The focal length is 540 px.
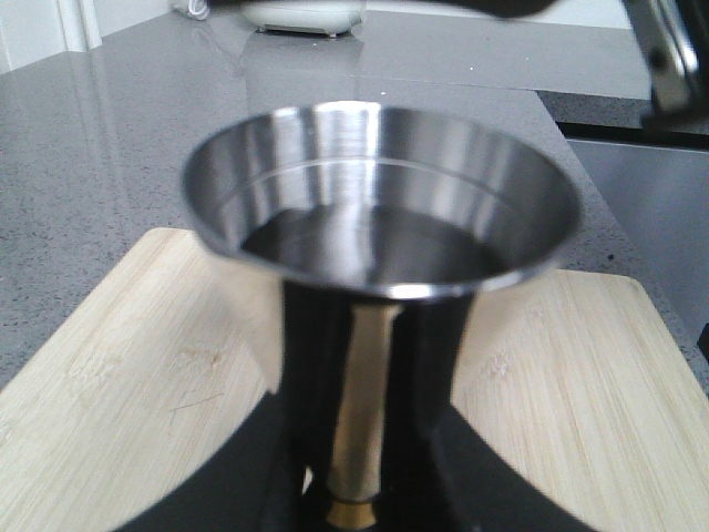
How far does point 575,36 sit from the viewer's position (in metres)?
1.075

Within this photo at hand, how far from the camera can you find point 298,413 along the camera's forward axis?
0.069 m

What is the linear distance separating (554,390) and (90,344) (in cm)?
19.7

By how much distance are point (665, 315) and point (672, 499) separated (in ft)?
0.493

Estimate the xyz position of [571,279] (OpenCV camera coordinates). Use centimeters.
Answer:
(11.8, 2.0, 30.1)

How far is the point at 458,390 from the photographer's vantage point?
225 mm

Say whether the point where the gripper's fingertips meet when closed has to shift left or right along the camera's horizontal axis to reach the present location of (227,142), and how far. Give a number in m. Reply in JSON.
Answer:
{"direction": "left", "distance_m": 0.017}

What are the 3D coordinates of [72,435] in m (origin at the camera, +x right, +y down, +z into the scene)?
(-0.100, 0.068, 0.196)

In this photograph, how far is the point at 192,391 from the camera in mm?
216

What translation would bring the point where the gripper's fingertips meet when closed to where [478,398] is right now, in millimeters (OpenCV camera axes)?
(50, 30, 106)

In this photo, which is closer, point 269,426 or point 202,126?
point 269,426

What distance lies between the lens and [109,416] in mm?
204

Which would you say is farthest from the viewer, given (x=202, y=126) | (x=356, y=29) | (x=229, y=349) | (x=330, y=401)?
(x=356, y=29)

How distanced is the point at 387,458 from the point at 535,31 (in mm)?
1157

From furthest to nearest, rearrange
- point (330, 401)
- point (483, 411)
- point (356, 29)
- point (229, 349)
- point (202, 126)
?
point (356, 29) → point (202, 126) → point (229, 349) → point (483, 411) → point (330, 401)

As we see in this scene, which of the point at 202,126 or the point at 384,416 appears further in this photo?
the point at 202,126

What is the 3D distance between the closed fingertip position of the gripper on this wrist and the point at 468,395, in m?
0.120

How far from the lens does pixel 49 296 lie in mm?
291

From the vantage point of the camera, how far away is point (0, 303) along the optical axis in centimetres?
28.5

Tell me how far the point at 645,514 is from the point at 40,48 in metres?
0.786

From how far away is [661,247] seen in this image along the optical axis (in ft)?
2.716

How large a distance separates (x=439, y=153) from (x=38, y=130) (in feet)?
1.692

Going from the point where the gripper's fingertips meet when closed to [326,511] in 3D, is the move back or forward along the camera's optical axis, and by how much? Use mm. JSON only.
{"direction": "back", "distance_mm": 27}

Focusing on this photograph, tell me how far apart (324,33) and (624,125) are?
497 mm

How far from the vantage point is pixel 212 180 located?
0.236 feet

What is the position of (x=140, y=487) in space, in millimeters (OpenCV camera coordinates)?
(-70, 79, 180)
